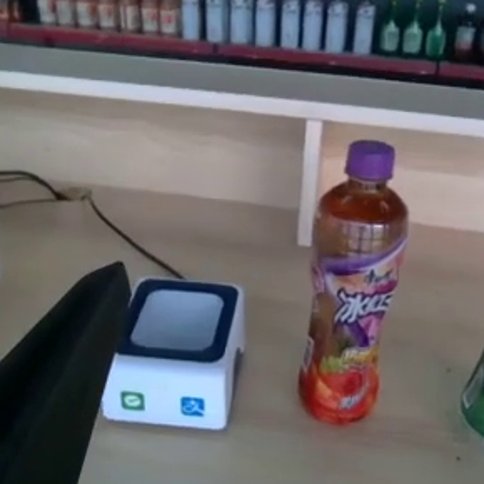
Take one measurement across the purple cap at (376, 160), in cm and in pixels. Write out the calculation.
Real size ~ 2.5 cm
Edge pixels: (347, 160), (393, 160)
Size in pixels = 393 - 347 = 46 px
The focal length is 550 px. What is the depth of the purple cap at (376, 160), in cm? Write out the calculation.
Depth = focal length * real size / size in pixels = 550 * 2.5 / 46 = 29.9 cm
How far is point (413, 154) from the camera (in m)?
0.67
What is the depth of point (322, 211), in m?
0.34
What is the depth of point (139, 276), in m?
0.59
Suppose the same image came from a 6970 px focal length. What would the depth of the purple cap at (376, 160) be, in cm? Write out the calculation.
Depth = focal length * real size / size in pixels = 6970 * 2.5 / 46 = 378.8 cm
